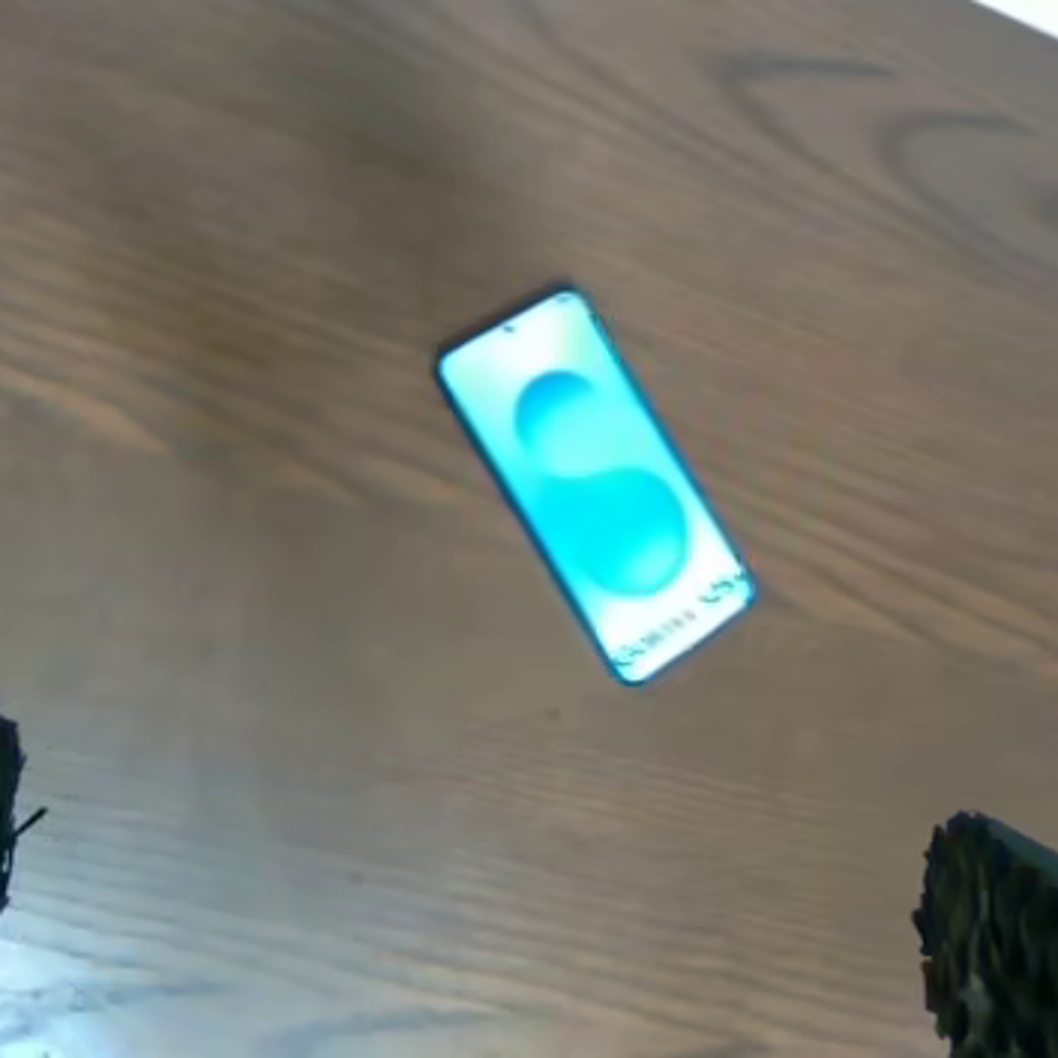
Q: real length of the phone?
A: Around 15.7 cm.
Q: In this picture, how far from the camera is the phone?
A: Around 40.4 cm.
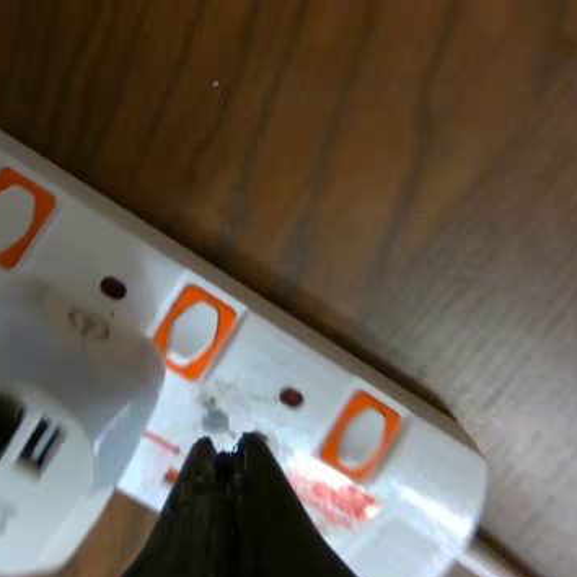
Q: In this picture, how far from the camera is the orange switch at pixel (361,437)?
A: Around 14.2 cm.
